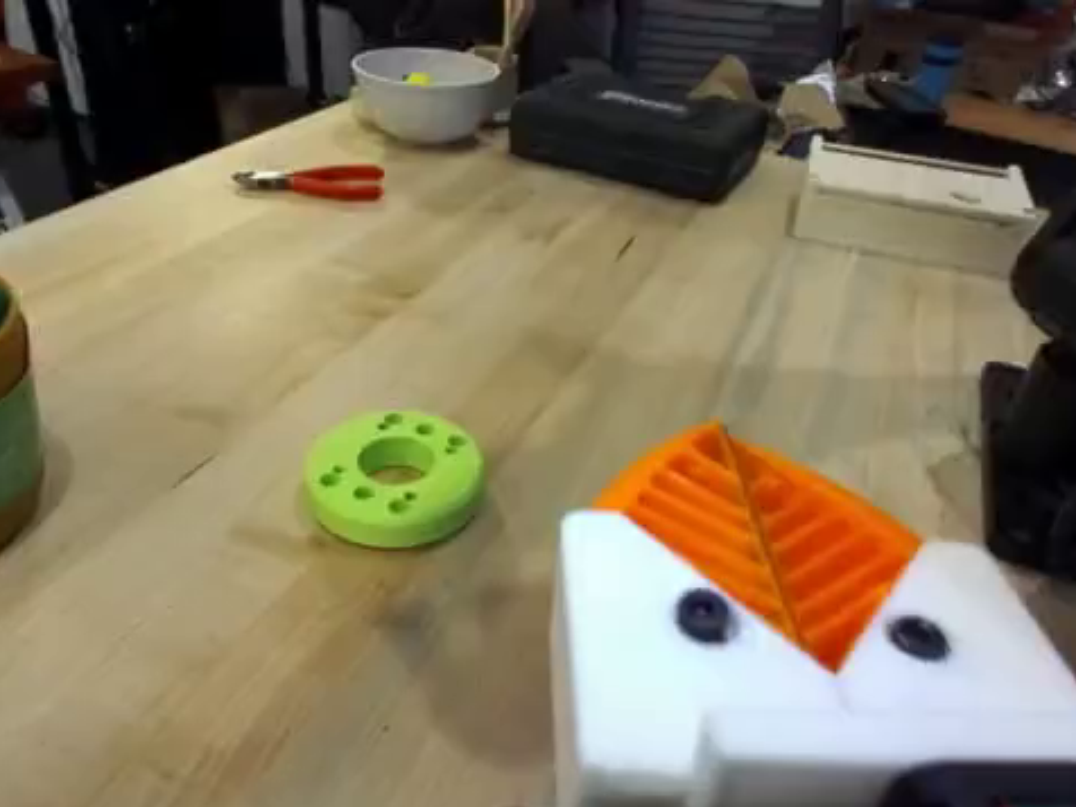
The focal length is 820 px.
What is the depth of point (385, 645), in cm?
34.3
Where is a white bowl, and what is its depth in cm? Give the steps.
Pixel: (430, 114)
Opposite edges: (362, 96), (491, 96)
Size in the image = 491 − 362 = 129 px
Real size ≈ 12.9 cm
Distance from the camera = focal length × real size / size in the image = 820 × 12.9 / 129 = 82.0 cm
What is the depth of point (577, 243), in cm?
69.2
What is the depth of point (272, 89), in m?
2.53
